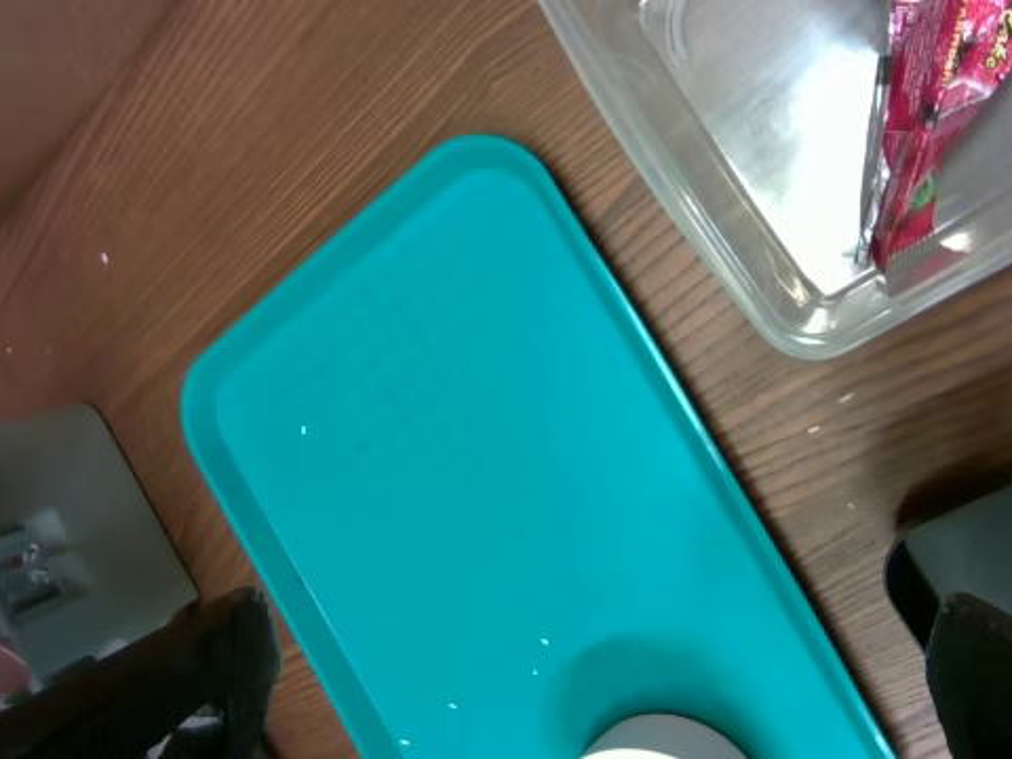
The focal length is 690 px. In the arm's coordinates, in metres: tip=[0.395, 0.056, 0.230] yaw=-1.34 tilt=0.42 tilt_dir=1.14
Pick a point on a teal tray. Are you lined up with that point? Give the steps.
Teal tray: at (490, 513)
Where the gripper would land: (774, 367)
Gap right in the picture ≈ -0.152 m
Gap up in the picture ≈ -0.092 m
Picture right, in the arm's axes = (cos(yaw), sin(yaw)) = (cos(-1.34), sin(-1.34)) = (0.229, -0.973)
Picture up, in the arm's axes = (-sin(yaw), cos(yaw)) = (0.973, 0.229)
Move = gap right × picture right + gap up × picture up = -0.152 × (0.229, -0.973) + (-0.092) × (0.973, 0.229) = (-0.124, 0.127) m
Goal = tip + move = (0.395, 0.056) + (-0.124, 0.127) = (0.271, 0.183) m
Length of the move = √((-0.124)² + 0.127²) = 0.177 m
Lined up (within 0.02 m)? 0.177 ≥ 0.02, so no
